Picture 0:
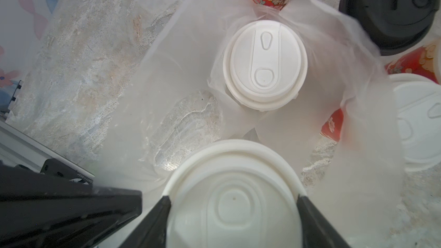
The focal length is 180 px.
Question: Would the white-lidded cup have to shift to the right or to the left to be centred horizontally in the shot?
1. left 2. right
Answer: 1.

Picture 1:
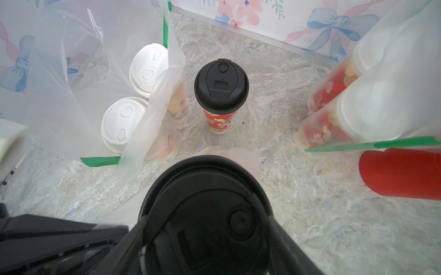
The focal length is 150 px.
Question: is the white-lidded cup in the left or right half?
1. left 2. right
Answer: 1.

